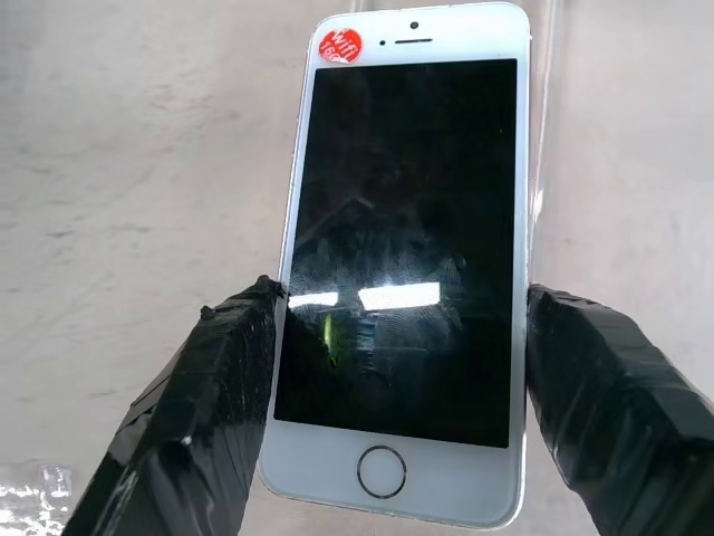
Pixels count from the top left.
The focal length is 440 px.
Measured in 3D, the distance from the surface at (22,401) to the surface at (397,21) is 0.143 metres.
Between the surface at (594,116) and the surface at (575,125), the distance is 0.005 metres.
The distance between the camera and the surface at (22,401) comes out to 0.122 metres.
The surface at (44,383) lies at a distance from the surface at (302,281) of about 0.083 metres.
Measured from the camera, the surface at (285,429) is 0.095 metres away.
